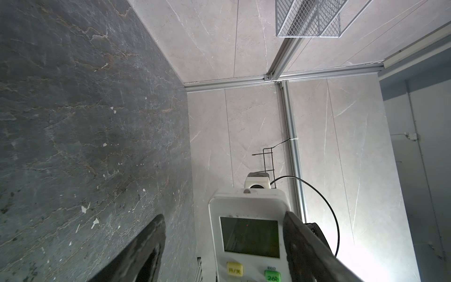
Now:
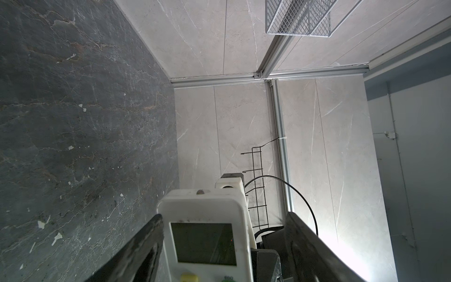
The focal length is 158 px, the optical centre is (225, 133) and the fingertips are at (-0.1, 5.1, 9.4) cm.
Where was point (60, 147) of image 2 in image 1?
[97, 144]
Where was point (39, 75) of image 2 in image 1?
[82, 82]
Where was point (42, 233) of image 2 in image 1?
[85, 217]
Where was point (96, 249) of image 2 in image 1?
[124, 237]
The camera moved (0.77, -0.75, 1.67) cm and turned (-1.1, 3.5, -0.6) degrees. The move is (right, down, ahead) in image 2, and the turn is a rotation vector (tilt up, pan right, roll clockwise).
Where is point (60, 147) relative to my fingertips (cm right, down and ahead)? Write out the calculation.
In image 1: (97, 144)
Lens distortion: small
With the camera's turn undone = (97, 144) rotated by (1.1, -3.5, 0.6) degrees = (80, 140)
Shift in x = 80 - 60 = 20 px
Pixels from centre = 80 - 225 = -145 px
Depth = (focal length * move right - pixels from centre * move ahead) / shift = (158 * 0.77 - (-145) * 1.67) / 20 = (121.66 - (-242.15)) / 20 = 363.81 / 20 = 18.2 cm
Right of the camera = (x - centre x) * depth / focal length = (60 - 225) * 18.2 / 158 = -19.0 cm
Down from the camera = (y - centre y) * depth / focal length = (147 - 133) * 18.2 / 158 = 1.6 cm
From the fingertips = (right, down, depth) - fingertips = (-19.0, 1.6, 18.2) - (-0.1, 5.1, 9.4) = (-18.9, -3.5, 8.8) cm
Between the fingers? no
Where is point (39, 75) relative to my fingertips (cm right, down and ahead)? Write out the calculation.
In image 1: (82, 82)
Lens distortion: small
With the camera's turn undone = (82, 82) rotated by (1.1, -3.5, 0.6) degrees = (63, 74)
Shift in x = 63 - 39 = 24 px
Pixels from centre = 63 - 225 = -162 px
Depth = (focal length * move right - pixels from centre * move ahead) / shift = (158 * 0.77 - (-162) * 1.67) / 24 = (121.66 - (-270.54)) / 24 = 392.2 / 24 = 16.3 cm
Right of the camera: about -19.3 cm
Down from the camera: about -5.7 cm
From the fingertips = (right, down, depth) - fingertips = (-19.3, -5.7, 16.3) - (-0.1, 5.1, 9.4) = (-19.2, -10.8, 6.9) cm
Between the fingers? no
